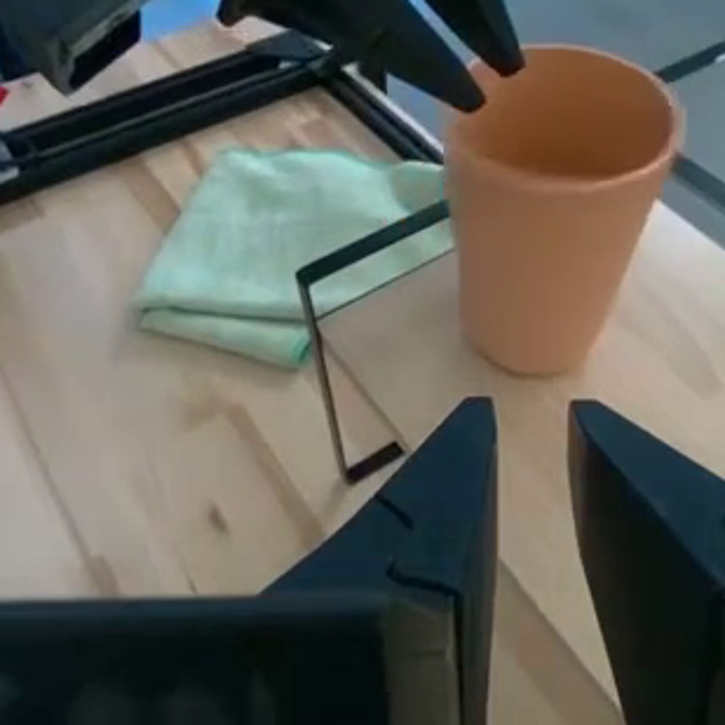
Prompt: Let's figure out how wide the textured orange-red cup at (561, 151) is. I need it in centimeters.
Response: My estimate is 7.3 cm.

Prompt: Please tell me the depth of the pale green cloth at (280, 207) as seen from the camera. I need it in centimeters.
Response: I'd estimate 61.4 cm.

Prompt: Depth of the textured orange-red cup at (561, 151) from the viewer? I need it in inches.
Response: I'd estimate 12.1 in.

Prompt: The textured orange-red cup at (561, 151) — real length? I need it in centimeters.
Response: It comes to about 13.1 cm.

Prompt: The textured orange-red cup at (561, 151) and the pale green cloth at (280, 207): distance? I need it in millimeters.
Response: They're about 361 mm apart.

